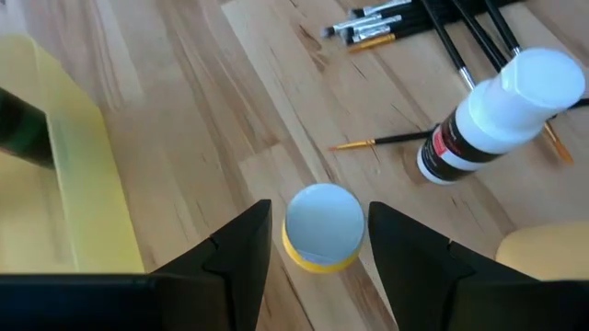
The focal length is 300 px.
<question>Between the yellow bottle near (323, 227) and the surface at (360, 177), what's the distance?</question>
<answer>~4.4 in.</answer>
<question>is the surface at (117, 254) behind the yellow bottle near (323, 227) depth-wise
(yes/no)</question>
<answer>Yes.</answer>
<question>Along the viewing direction, how far away is the surface at (444, 174)?</question>
<answer>~7.1 in.</answer>
